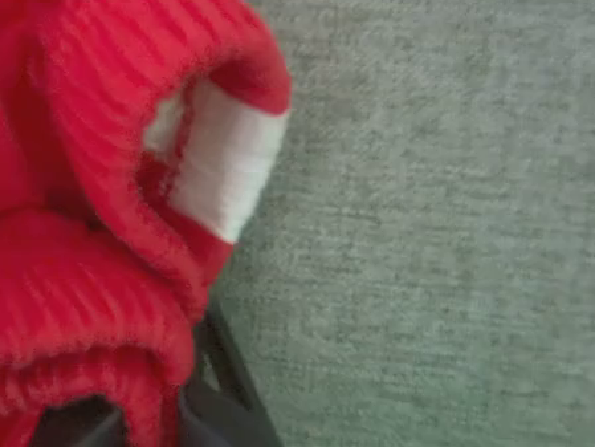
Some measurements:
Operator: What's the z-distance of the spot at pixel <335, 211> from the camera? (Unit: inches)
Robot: I'd say 4.0 inches.
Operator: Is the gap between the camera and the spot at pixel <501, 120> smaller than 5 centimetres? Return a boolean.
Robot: false
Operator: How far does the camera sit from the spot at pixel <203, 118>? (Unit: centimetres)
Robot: Depth: 8.3 centimetres.
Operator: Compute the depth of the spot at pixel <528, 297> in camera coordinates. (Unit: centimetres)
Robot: It's 10.5 centimetres away.
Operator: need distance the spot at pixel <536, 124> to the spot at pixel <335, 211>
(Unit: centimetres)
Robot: I'd say 3.1 centimetres.
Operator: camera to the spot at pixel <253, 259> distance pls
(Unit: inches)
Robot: Around 3.9 inches.
